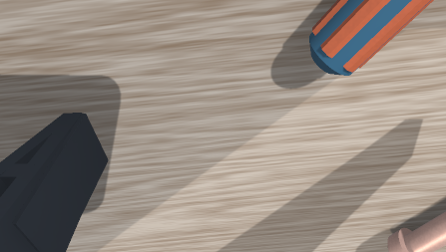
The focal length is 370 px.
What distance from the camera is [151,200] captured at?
0.15 meters

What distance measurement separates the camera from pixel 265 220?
0.491 ft

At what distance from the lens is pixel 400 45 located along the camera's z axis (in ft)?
0.29

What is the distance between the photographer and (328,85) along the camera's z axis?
9.9 cm

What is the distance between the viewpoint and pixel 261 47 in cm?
9.3

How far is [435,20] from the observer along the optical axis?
0.08 meters

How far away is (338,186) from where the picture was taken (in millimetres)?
131

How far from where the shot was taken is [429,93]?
3.81 inches
